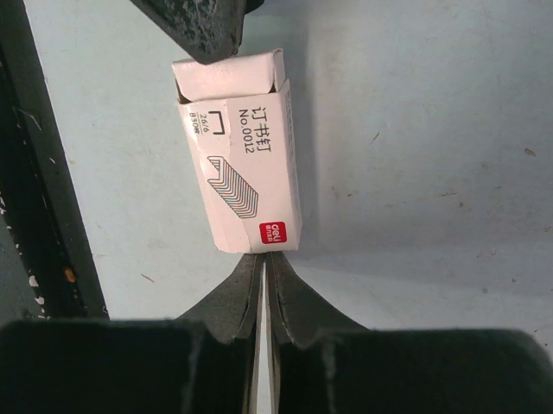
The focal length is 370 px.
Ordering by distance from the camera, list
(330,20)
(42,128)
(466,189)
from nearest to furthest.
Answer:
(330,20)
(466,189)
(42,128)

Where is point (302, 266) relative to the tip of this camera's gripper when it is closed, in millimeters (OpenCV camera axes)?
(16, 8, 3)

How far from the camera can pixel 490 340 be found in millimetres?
33

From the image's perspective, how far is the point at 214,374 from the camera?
0.04 m

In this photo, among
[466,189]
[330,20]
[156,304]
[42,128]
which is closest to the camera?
[330,20]

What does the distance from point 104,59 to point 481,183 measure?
128 mm

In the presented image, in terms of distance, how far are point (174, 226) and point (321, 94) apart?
0.258ft

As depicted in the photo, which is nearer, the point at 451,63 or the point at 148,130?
the point at 451,63

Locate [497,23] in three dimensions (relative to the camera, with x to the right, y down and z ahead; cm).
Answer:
(5.8, -4.8, 9.8)

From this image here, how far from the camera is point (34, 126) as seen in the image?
154 millimetres

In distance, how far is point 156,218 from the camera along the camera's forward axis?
0.491 feet

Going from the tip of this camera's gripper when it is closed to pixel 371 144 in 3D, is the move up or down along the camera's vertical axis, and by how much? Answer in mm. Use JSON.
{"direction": "up", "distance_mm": 37}

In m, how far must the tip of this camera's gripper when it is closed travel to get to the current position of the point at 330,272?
0.03

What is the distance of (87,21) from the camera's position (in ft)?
0.36

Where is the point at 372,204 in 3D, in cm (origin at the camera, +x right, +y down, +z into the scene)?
(3.4, -0.1, 13.3)

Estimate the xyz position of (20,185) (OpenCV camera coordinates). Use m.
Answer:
(-0.112, -0.009, 0.159)

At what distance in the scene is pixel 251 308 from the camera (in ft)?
0.27

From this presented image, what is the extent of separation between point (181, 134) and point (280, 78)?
45 millimetres

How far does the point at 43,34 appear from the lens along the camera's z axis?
0.12 metres

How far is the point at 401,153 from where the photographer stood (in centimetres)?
12.1

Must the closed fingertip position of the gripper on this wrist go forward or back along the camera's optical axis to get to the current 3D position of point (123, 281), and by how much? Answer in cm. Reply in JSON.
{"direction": "forward", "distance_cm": 2.4}

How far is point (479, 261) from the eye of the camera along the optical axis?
140 millimetres

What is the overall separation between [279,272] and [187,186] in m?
0.05

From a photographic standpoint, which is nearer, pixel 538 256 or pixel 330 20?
pixel 330 20

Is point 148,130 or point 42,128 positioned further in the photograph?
point 42,128

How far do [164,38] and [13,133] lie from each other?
0.285 feet

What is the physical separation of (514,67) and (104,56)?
121mm
